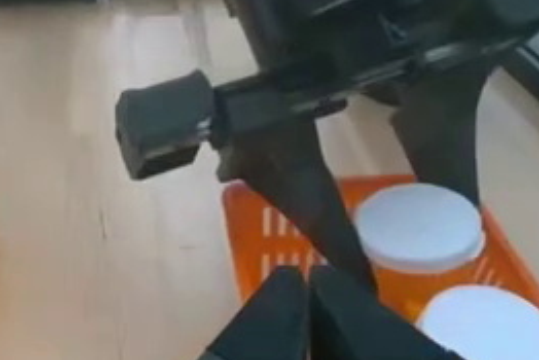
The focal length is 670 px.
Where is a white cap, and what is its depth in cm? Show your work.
Pixel: (416, 221)
Opposite edges: (356, 228), (480, 228)
Size in pixels = 480 − 356 = 124 px
True size ≈ 4.7 cm
Depth = focal length × true size / size in pixels = 670 × 4.7 / 124 = 25.4 cm
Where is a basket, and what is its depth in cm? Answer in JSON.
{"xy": [270, 247], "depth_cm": 30.8}
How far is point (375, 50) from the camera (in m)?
0.265
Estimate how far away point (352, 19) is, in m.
0.257
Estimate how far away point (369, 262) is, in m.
0.260
